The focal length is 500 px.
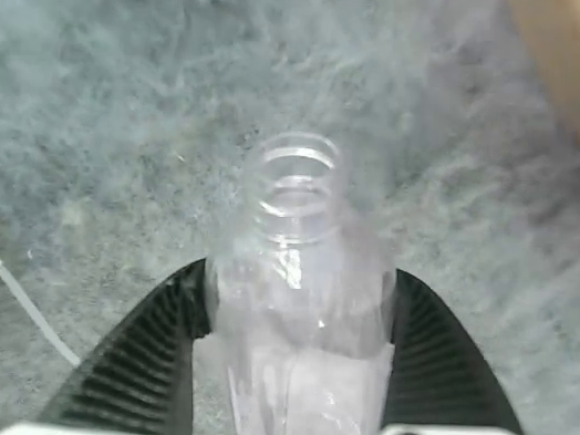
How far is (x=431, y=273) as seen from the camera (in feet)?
0.608

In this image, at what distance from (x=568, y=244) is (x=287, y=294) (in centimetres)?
10.9

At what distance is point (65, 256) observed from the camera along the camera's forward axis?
0.618 ft

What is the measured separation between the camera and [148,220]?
0.587 ft

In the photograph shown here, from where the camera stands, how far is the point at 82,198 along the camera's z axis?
6.91 inches

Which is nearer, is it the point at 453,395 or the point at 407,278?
the point at 453,395

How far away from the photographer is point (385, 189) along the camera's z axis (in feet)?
0.551

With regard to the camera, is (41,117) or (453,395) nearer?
(453,395)

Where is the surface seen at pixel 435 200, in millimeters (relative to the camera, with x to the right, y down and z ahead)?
(50, -6, 169)

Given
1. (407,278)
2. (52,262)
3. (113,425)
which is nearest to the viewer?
(113,425)

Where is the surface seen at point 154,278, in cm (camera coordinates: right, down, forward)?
(-5.1, 2.3, 19.2)

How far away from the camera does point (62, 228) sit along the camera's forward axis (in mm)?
182

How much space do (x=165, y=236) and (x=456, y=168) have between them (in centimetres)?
10.4

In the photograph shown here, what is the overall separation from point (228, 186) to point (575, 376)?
16.5 centimetres

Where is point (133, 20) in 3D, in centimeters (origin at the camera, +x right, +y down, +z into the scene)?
(-4.5, -5.7, 14.3)

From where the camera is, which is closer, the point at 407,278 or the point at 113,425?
the point at 113,425

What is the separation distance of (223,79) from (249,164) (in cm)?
2.9

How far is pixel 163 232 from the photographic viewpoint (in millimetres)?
182

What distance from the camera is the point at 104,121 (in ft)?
0.526

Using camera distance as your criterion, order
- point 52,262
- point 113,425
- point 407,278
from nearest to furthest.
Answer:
point 113,425
point 407,278
point 52,262

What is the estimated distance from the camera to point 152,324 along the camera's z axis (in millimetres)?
109

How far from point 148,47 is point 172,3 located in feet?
0.048

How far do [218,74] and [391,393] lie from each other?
10.3cm
